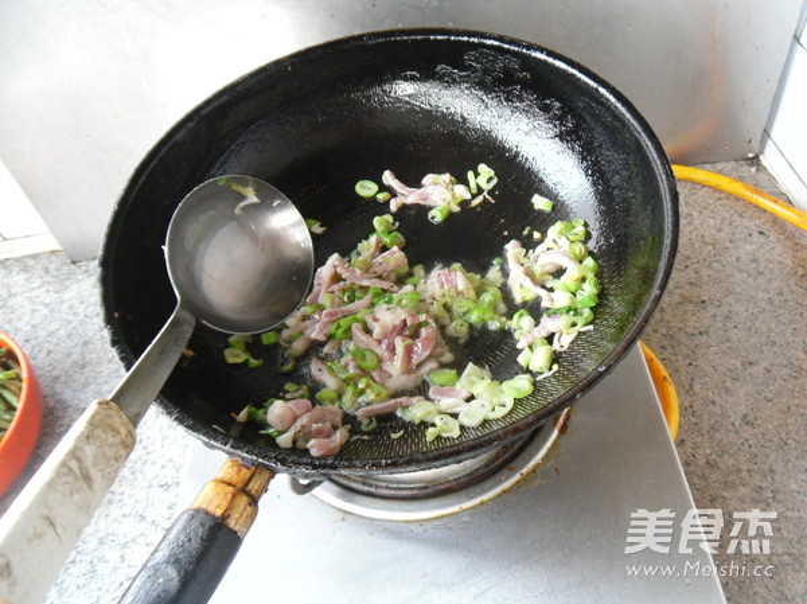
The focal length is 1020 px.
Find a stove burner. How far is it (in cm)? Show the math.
Position in the image: (443, 482)
Edges: (322, 501), (564, 431)
Size in pixels = √((564 - 322)² + (501 - 431)²) = 252 px
Real size ≈ 15.4 cm
Distance = focal length × real size / size in pixels = 1020 × 15.4 / 252 = 62.3 cm
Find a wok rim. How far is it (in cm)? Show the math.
Position in the image: (451, 448)
Edges: (128, 367), (669, 162)
Size in pixels = √((669 - 128)² + (367 - 162)²) = 579 px
Real size ≈ 31.0 cm
Distance = focal length × real size / size in pixels = 1020 × 31.0 / 579 = 54.6 cm
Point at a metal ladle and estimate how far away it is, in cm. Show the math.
Position in the image: (225, 273)
Edges: (128, 416), (279, 193)
Size in pixels = √((279 - 128)² + (416 - 193)²) = 269 px
Real size ≈ 17.6 cm
Distance = focal length × real size / size in pixels = 1020 × 17.6 / 269 = 66.7 cm
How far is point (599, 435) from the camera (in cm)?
63.9
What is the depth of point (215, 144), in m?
0.70
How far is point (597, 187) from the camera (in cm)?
68.4
